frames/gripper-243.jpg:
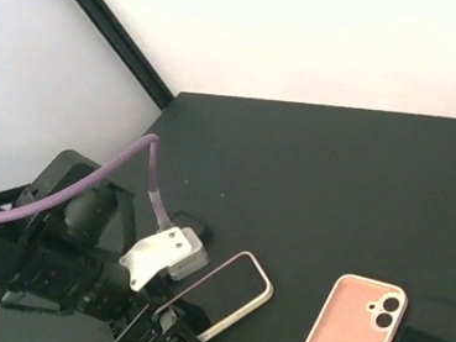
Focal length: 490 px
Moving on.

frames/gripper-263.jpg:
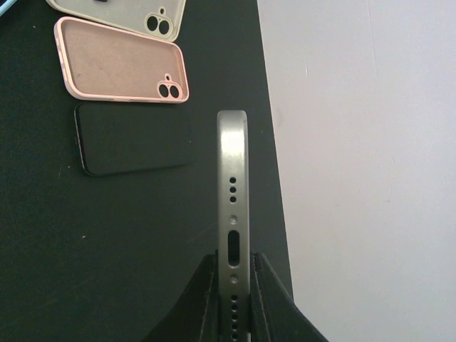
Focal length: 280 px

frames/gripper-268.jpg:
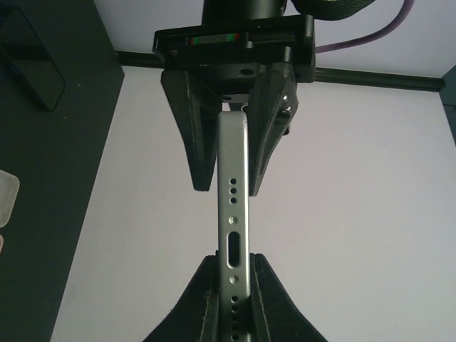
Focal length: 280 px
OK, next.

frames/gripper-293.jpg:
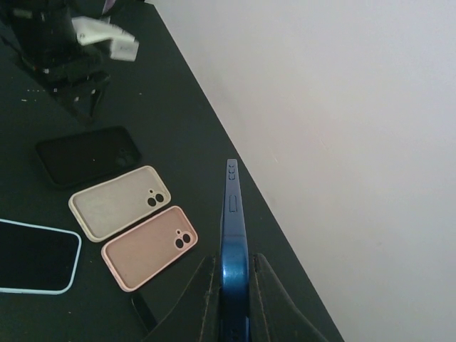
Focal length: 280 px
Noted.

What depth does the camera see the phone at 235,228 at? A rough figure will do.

4 inches

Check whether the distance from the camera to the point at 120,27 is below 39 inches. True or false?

true

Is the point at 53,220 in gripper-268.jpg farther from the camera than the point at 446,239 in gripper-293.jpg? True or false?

true

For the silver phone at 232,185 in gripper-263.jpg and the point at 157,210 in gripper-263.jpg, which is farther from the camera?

the point at 157,210 in gripper-263.jpg

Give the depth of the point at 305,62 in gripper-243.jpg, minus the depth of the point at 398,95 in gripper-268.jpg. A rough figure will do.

-7 inches

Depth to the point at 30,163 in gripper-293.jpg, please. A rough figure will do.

15 inches

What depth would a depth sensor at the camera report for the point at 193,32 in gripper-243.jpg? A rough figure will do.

30 inches

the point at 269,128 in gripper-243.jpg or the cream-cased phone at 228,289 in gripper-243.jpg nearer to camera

the cream-cased phone at 228,289 in gripper-243.jpg

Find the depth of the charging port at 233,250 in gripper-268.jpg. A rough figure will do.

3 inches

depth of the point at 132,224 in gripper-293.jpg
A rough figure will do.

17 inches

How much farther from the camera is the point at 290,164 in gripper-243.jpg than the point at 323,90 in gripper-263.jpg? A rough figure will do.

7 inches

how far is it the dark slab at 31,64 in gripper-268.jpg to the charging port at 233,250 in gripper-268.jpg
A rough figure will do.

19 inches

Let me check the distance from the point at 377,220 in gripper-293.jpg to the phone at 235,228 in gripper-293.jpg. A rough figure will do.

20 inches

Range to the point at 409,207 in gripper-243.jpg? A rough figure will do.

20 inches

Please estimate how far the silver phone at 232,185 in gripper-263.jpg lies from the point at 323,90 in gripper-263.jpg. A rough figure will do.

18 inches

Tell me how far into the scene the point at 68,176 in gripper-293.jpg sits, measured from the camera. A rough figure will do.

15 inches

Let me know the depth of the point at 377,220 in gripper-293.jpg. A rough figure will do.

20 inches

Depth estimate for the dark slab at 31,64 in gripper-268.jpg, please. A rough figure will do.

17 inches

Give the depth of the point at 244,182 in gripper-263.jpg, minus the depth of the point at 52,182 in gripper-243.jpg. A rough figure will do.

-13 inches

